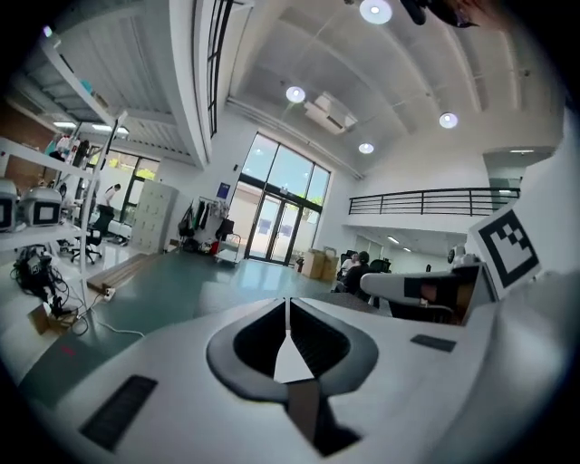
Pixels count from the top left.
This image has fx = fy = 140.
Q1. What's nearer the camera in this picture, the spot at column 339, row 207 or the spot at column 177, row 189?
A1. spot at column 177, row 189

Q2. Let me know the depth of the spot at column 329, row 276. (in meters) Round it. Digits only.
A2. 4.6

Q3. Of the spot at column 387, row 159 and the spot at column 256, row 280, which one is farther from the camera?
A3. spot at column 387, row 159

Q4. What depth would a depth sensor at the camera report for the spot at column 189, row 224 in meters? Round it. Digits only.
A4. 3.2

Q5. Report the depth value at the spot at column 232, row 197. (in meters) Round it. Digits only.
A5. 4.0

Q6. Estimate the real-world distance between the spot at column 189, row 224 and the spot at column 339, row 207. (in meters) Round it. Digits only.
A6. 5.5

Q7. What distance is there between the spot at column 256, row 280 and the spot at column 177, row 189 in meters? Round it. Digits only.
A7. 3.2

